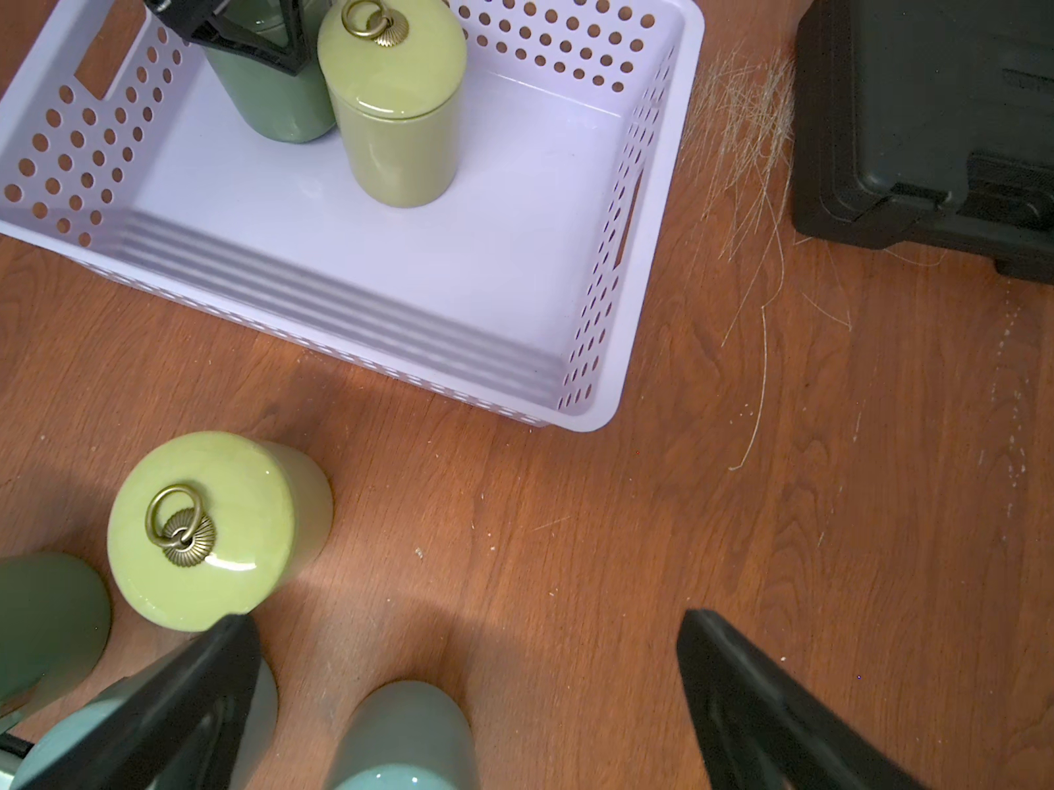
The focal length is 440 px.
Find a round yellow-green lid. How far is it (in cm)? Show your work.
Pixel: (397, 80)
Endpoints: (319, 59), (466, 59)
Span in pixels = 466 - 319 = 147 px
Real span ≈ 7.7 cm
Depth = focal length * real span / span in pixels = 440 * 7.7 / 147 = 23.0 cm
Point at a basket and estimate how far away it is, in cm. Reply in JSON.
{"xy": [481, 294], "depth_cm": 30.4}
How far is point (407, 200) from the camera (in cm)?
30.1
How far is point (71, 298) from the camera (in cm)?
28.4
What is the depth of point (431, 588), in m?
0.270
